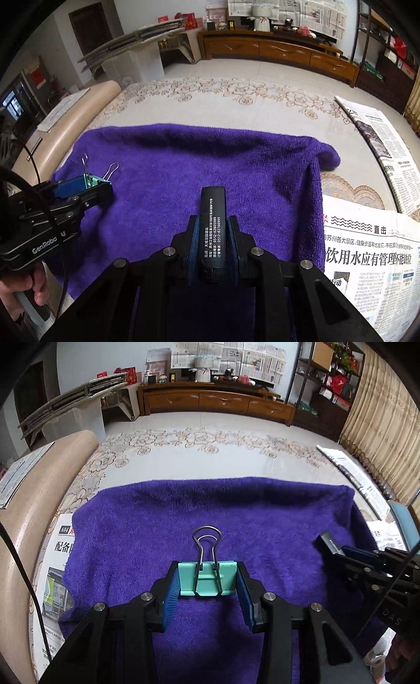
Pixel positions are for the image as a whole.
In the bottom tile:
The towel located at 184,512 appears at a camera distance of 157 mm.
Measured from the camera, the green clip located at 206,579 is 110 mm away.
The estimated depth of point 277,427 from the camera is 1478 mm.
